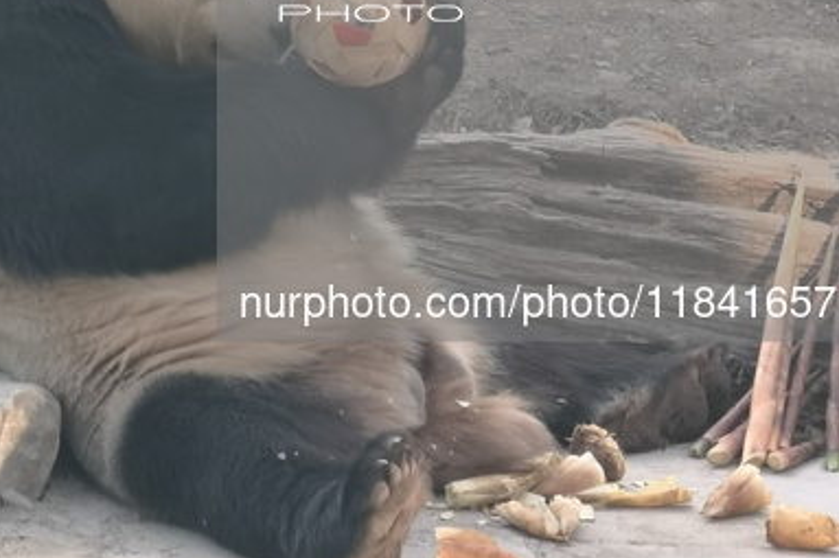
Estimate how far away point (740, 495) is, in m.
3.451
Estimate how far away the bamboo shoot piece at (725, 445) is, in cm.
385.2
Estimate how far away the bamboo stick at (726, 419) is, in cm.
396.0
